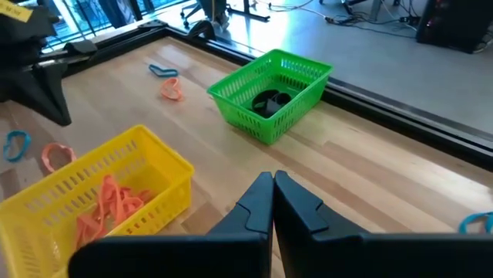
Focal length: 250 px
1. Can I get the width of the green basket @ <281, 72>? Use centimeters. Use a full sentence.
The true width of the green basket @ <281, 72> is 15.4cm.
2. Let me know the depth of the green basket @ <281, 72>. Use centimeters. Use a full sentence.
The estimated depth of the green basket @ <281, 72> from the camera is 42.1cm.
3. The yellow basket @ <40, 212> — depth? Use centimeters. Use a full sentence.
Looking through the camera, the yellow basket @ <40, 212> is about 25.0cm away.
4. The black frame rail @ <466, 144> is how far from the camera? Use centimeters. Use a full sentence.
From where the picture was taken, the black frame rail @ <466, 144> is about 28.7cm away.
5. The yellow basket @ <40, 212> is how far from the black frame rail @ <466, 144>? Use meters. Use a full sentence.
The estimated distance from the yellow basket @ <40, 212> to the black frame rail @ <466, 144> is 0.470m.
